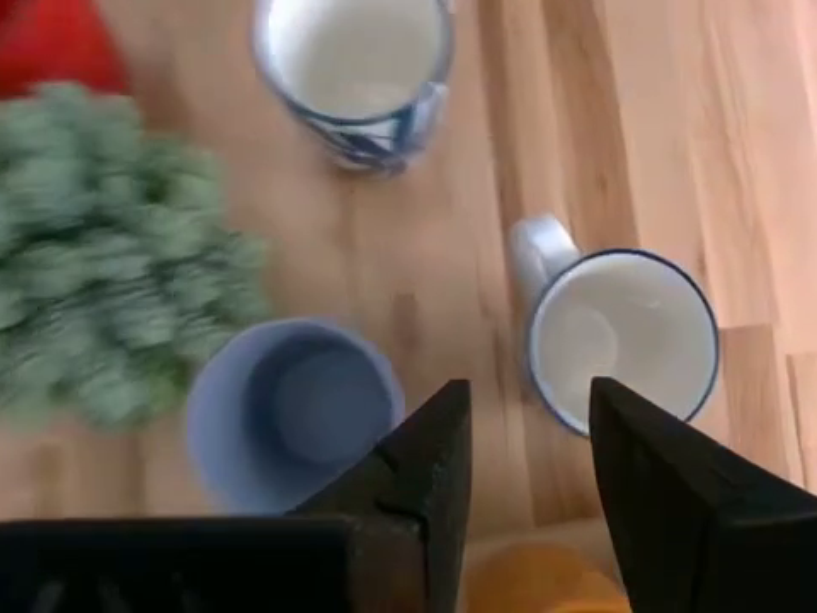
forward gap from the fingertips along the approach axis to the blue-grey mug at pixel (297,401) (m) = 0.19
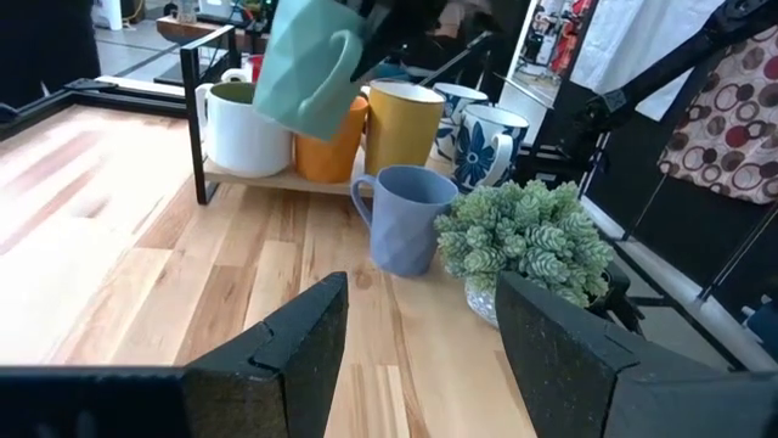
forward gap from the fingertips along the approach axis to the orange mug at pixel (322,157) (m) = 0.38
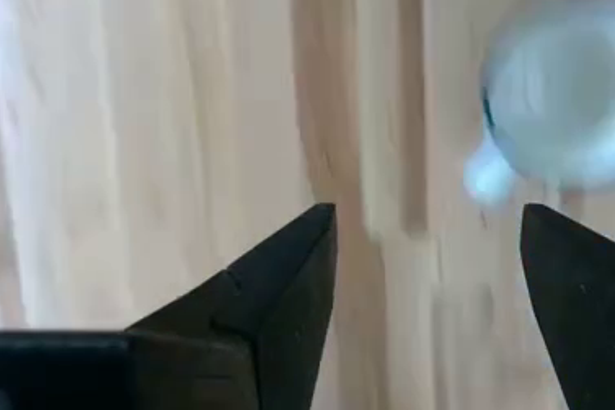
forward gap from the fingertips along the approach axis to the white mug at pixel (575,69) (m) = 0.15
